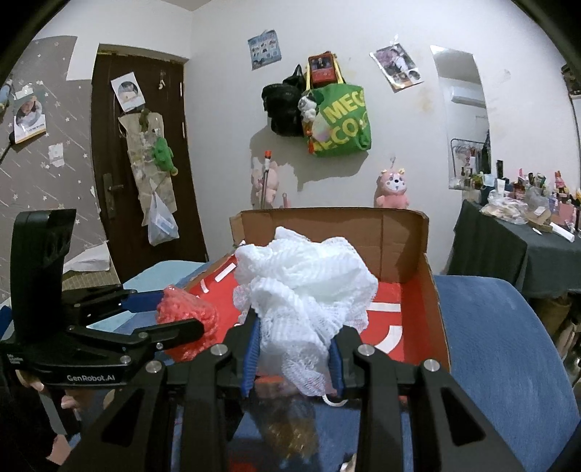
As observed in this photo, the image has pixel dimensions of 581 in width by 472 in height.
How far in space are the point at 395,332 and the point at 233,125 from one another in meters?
1.493

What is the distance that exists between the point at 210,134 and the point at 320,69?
0.895 m

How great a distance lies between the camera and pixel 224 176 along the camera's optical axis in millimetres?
1462

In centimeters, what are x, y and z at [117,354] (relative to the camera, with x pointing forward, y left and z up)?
(8.7, 9.8, -5.8)

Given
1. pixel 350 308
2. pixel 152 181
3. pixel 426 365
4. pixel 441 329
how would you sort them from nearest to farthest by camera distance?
pixel 426 365 < pixel 350 308 < pixel 441 329 < pixel 152 181

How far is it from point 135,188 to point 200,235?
717 millimetres

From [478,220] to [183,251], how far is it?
6.135ft

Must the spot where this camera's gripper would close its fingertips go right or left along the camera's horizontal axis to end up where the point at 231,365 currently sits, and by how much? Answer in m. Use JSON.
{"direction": "left", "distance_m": 0.022}

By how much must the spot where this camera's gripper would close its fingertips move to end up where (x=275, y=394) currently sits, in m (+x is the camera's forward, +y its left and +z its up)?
(0.024, 0.014, -0.079)

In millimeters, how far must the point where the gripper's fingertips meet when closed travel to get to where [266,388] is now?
81

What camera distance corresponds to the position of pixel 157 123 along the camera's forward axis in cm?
112.7

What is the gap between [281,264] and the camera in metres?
0.108

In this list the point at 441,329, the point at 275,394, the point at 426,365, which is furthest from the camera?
the point at 441,329

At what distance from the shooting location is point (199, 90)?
4.076 feet

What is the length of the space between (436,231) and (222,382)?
136.3cm

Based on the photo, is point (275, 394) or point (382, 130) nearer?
point (275, 394)

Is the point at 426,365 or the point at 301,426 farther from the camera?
the point at 301,426

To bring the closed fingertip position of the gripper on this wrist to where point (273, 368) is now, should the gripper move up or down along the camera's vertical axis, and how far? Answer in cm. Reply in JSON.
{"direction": "down", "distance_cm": 1.8}

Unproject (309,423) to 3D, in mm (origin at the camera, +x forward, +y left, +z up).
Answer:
(145, -15, -144)

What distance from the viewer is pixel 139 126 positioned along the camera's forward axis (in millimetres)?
1008

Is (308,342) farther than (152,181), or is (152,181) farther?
(152,181)

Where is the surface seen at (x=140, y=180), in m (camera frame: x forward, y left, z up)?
(1.090, 0.927, 0.439)

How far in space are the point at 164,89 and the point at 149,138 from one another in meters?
0.451

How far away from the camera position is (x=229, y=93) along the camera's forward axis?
46.90 inches

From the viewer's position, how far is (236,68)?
1.091 metres

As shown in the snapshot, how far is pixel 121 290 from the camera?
0.165 metres

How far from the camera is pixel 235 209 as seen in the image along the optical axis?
1541mm
